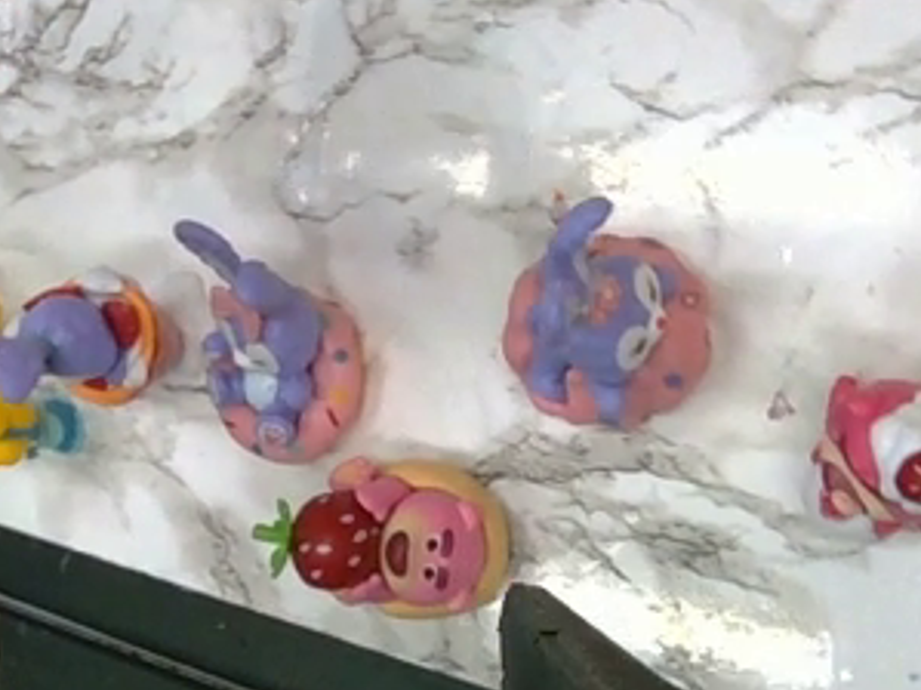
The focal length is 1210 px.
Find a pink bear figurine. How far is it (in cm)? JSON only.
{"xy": [897, 460], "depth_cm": 27.4}
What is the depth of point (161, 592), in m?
0.49
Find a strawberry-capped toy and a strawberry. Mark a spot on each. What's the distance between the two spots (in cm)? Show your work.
Strawberry-capped toy: pixel (405, 537), depth ~ 37.5 cm
Strawberry: pixel (331, 543), depth ~ 37.5 cm
Gap across the image ~ 2.3 cm
Depth gap = 37.5 - 37.5 = 0.0 cm
Distance = sqrt(gap across the image**2 + depth gap**2) = sqrt(2.3**2 + 0.0**2) = 2.3 cm
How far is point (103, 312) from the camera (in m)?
0.42
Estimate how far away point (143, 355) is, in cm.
42.5
